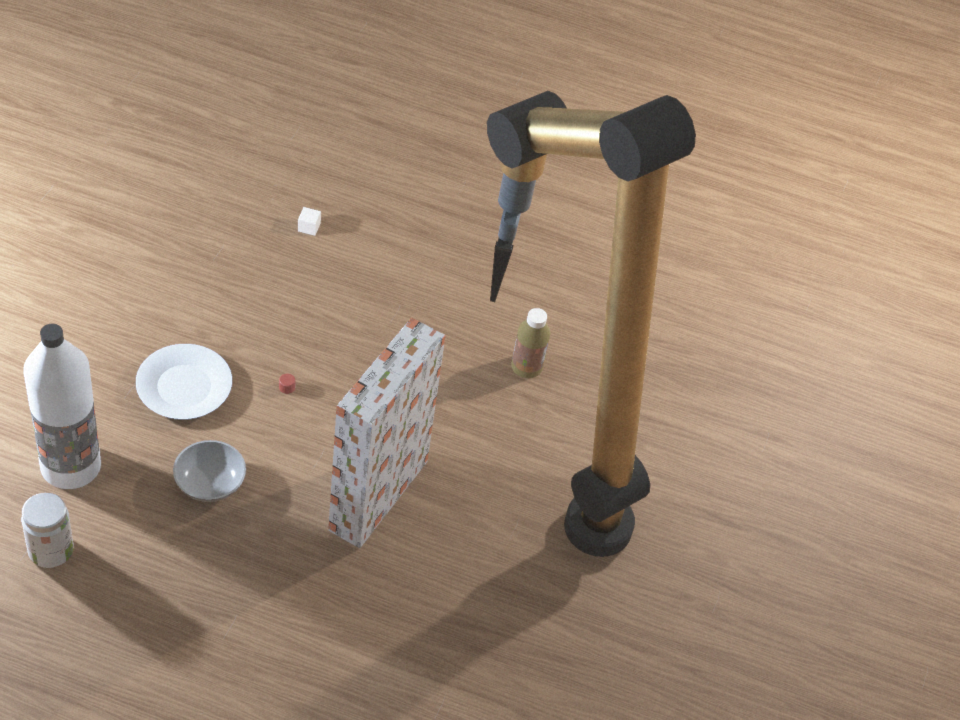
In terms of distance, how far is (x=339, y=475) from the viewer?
2.338m

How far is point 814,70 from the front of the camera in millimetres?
3229

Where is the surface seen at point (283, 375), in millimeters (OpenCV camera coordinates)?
(-306, 24, 2604)

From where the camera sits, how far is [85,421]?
2.359 m

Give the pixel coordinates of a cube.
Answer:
[309, 221]

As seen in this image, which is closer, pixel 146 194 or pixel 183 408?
pixel 183 408

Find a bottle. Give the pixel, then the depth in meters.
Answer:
(62, 410), 2.309 meters

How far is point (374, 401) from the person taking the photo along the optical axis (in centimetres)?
223.3

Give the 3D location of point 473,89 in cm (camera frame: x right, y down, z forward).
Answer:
(-1.2, -50.1, 309.2)

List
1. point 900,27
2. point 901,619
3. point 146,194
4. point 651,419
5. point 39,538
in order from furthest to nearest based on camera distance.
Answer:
point 900,27
point 146,194
point 651,419
point 901,619
point 39,538

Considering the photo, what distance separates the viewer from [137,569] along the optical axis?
2.386m

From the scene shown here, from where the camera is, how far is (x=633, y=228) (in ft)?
6.732

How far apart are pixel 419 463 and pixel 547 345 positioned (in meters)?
0.292

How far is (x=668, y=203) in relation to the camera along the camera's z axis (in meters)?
2.960

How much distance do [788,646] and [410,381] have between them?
2.237 feet

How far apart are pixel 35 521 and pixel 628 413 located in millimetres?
827

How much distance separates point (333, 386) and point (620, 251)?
2.292 feet

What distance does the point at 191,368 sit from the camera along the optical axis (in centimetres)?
261.5

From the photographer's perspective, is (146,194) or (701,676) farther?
(146,194)
